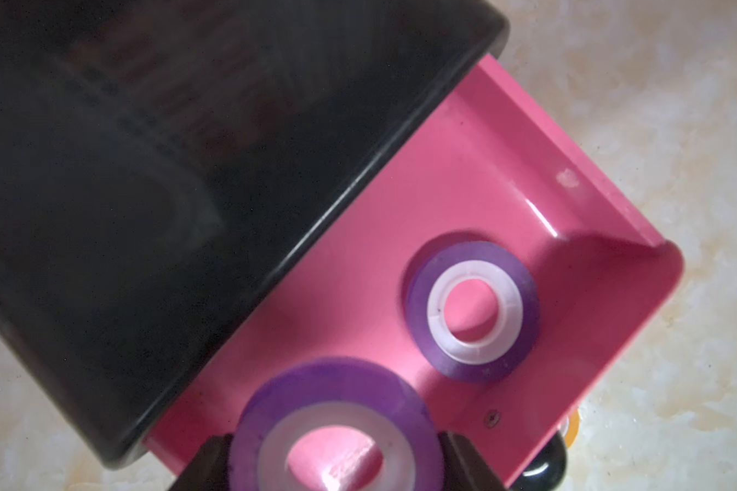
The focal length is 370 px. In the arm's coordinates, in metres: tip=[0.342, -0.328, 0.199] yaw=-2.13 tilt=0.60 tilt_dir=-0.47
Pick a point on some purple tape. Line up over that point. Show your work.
Purple tape: at (333, 379)
Spot straight below the gripper: (331, 454)
Error right in the picture ≈ 0.001 m
Error up in the picture ≈ 0.021 m
Picture right, in the arm's axes = (cos(yaw), sin(yaw)) = (cos(-2.13), sin(-2.13)) = (-0.531, -0.848)
Picture up, in the arm's axes = (-sin(yaw), cos(yaw)) = (0.848, -0.531)
Move = error right * picture right + error up * picture up = 0.001 * (-0.531, -0.848) + 0.021 * (0.848, -0.531) = (0.017, -0.012) m
Target = tip + move = (0.342, -0.328) + (0.017, -0.012) = (0.359, -0.340) m
Distance to move = sqrt(0.017^2 + (-0.012)^2) = 0.021 m
Lined up already (within 0.02 m)? 0.021 >= 0.02, so no
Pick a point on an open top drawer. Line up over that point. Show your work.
Open top drawer: at (456, 177)
Spot straight below the gripper: (331, 454)
Error right in the picture ≈ 0.049 m
Error up in the picture ≈ 0.085 m
Picture right, in the arm's axes = (cos(yaw), sin(yaw)) = (cos(-2.13), sin(-2.13)) = (-0.531, -0.848)
Picture up, in the arm's axes = (-sin(yaw), cos(yaw)) = (0.848, -0.531)
Move = error right * picture right + error up * picture up = 0.049 * (-0.531, -0.848) + 0.085 * (0.848, -0.531) = (0.046, -0.087) m
Target = tip + move = (0.342, -0.328) + (0.046, -0.087) = (0.388, -0.415) m
Distance to move = sqrt(0.046^2 + (-0.087)^2) = 0.098 m
Lined up already (within 0.02 m)? 0.098 >= 0.02, so no
